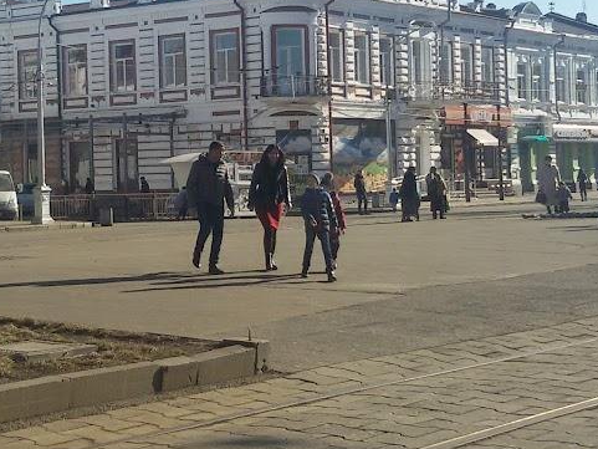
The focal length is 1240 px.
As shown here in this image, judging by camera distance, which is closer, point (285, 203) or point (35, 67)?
point (285, 203)

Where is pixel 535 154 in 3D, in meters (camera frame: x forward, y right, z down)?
(66.80, 12.34, -3.70)

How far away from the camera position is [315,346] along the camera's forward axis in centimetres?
1169

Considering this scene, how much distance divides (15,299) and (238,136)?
3699 cm

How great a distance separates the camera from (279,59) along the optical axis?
5078 cm

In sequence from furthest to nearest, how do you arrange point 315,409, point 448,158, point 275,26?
point 448,158 → point 275,26 → point 315,409

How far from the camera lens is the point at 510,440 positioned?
8.01m

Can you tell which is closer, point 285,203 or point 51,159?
point 285,203

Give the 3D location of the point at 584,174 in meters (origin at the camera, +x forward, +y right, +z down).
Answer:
(58.21, 12.95, -2.31)

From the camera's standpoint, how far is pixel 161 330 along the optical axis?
1186 centimetres

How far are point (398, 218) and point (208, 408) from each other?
3149 cm

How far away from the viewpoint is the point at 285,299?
14.9 meters

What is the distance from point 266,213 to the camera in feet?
57.8

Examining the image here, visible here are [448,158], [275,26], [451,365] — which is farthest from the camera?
[448,158]

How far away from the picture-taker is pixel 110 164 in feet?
176

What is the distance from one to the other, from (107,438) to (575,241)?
18491mm

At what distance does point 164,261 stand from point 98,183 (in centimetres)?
3482

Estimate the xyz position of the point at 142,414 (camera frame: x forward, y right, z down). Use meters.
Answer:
(8.77, -1.11, 1.35)

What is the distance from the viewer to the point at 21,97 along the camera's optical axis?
181ft

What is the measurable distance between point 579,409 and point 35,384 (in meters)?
3.81

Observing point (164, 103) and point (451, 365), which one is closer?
point (451, 365)

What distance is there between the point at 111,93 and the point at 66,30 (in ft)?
12.4

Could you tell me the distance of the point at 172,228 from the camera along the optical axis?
3337 centimetres
